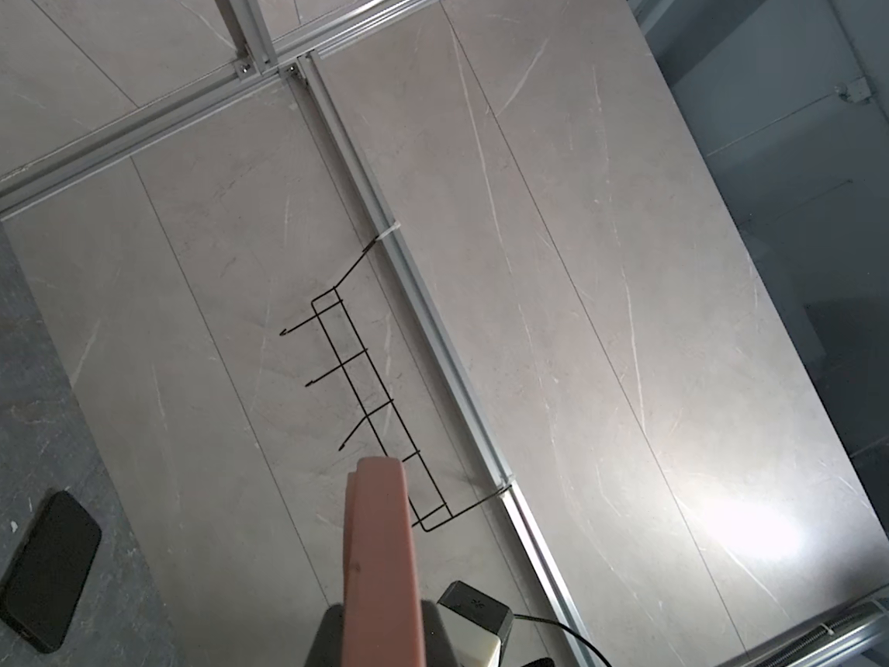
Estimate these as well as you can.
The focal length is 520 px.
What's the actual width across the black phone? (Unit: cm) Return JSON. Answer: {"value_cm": 7.5}
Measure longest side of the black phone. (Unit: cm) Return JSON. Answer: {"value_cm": 14.5}
